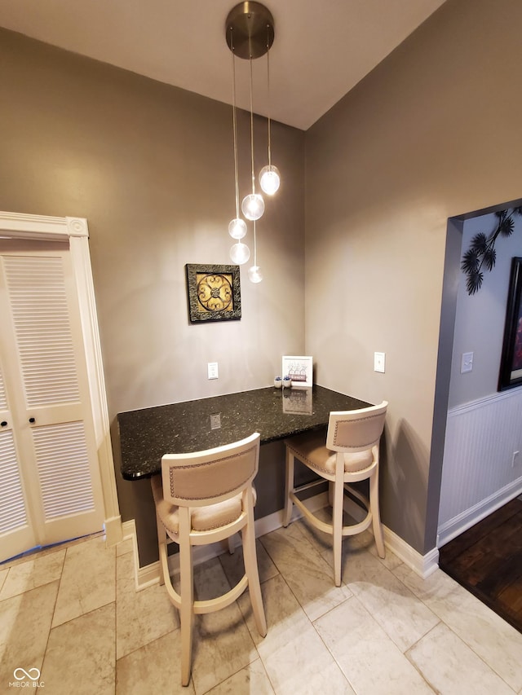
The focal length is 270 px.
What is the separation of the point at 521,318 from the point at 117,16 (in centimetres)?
299

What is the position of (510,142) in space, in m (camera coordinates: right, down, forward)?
(0.99, -0.82, 1.05)

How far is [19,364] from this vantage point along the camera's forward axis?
5.33 ft

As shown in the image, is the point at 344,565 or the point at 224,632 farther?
the point at 344,565

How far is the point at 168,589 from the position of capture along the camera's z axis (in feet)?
4.04

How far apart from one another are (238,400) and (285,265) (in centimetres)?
113

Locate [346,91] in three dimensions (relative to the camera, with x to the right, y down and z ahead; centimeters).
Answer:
(55, -165, 171)

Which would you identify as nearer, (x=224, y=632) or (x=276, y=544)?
(x=224, y=632)

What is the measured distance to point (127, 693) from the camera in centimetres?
109

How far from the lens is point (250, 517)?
4.00ft

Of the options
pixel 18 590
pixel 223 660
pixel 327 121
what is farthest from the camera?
pixel 327 121

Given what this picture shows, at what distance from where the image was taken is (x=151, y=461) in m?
1.17

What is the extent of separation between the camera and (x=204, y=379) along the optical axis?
6.28 feet

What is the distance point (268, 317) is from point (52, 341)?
145 cm

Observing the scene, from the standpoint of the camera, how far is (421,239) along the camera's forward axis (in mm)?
1409

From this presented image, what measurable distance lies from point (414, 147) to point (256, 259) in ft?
3.64

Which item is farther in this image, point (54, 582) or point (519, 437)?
point (519, 437)

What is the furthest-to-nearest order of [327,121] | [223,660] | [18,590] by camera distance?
[327,121] → [18,590] → [223,660]

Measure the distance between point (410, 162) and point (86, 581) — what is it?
301 cm

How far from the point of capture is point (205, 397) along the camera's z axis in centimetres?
193

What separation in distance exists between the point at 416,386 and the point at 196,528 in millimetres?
1323

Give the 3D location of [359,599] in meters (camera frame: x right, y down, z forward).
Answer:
(0.53, 1.37, 1.45)

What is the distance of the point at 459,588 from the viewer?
4.88ft
